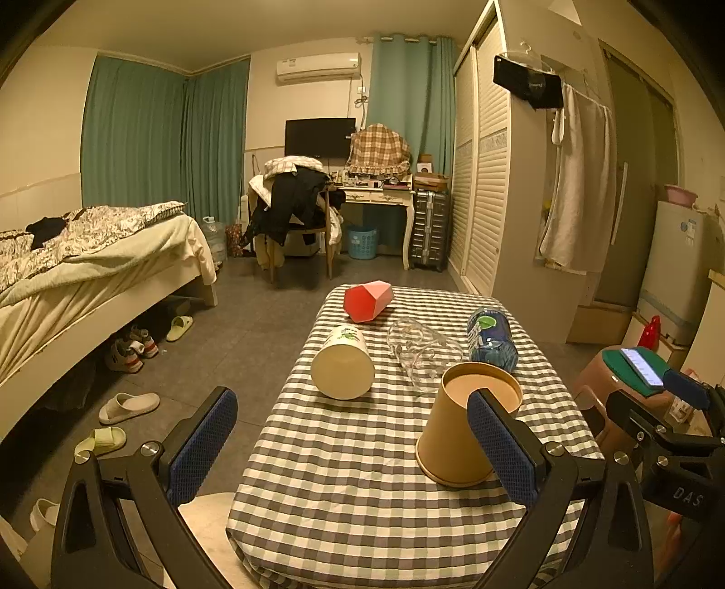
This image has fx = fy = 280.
If the red faceted cup at (367, 300) and the white paper cup at (342, 368) were slid sideways until both sat on one line of sight from the camera, which would block the view of the other, the red faceted cup at (367, 300) or the white paper cup at (342, 368)?

the white paper cup

A curtain drawn sideways across the camera's view hides the blue bottle at (491, 338) sooner than the white paper cup at (342, 368). Was it drawn from the right or left?

right

A person stands opposite the camera, facing it. Is 'reach left from the blue bottle at (491, 338)' the right advice for getting the white paper cup at (342, 368)?

no

